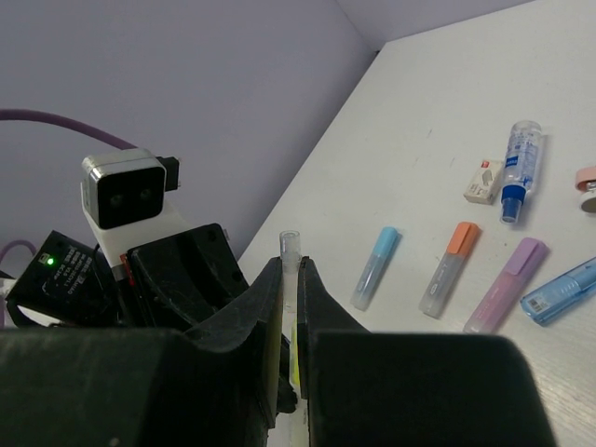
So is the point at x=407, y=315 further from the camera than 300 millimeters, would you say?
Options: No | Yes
Yes
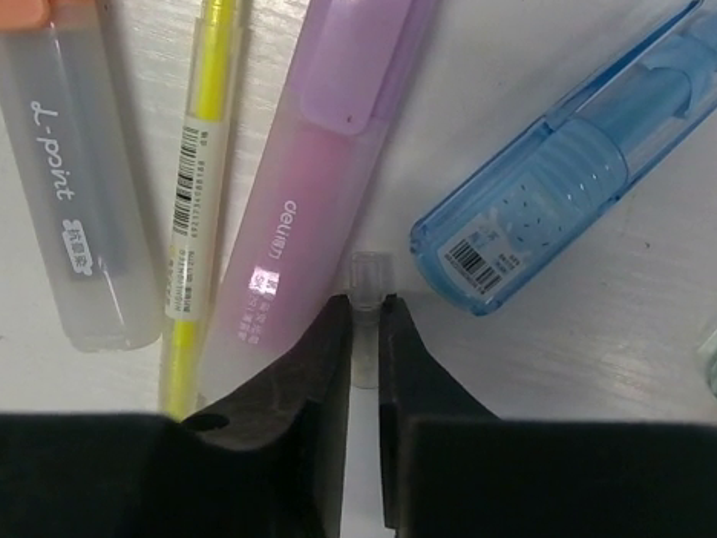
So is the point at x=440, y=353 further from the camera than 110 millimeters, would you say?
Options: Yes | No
Yes
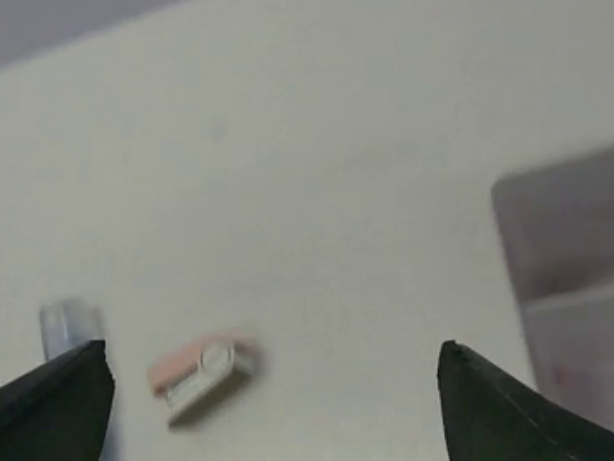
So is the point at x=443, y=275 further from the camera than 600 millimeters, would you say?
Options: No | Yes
No
